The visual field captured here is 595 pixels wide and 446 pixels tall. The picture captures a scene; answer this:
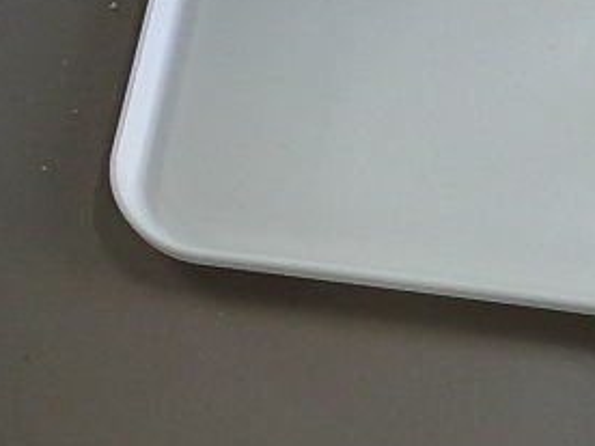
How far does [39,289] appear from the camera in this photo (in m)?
0.318

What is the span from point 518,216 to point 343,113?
6.9 cm

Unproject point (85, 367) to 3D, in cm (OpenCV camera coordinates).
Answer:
(-6.7, 4.5, 30.6)

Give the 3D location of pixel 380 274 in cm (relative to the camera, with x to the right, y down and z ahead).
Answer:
(2.6, 1.6, 31.5)

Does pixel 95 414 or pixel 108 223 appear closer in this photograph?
pixel 95 414

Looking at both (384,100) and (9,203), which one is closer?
(9,203)

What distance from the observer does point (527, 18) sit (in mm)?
374

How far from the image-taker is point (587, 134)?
35.1 cm

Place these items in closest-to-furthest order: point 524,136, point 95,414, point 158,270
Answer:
1. point 95,414
2. point 158,270
3. point 524,136

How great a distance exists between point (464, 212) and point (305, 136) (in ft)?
0.195

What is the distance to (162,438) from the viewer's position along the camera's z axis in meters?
0.296

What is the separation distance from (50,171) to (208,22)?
0.081m

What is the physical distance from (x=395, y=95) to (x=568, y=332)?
0.330 feet

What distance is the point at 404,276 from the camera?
0.316 m

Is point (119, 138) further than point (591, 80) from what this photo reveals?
No

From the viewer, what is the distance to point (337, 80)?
0.359 meters

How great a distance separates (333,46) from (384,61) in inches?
0.75

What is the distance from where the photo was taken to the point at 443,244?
33.0cm

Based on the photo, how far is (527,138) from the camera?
0.350 metres

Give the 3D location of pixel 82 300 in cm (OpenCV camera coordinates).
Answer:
(-6.9, 2.5, 31.7)

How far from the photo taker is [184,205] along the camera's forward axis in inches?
13.11

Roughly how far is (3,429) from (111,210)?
0.270 feet

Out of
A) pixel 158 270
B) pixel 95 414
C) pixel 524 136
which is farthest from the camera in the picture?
pixel 524 136
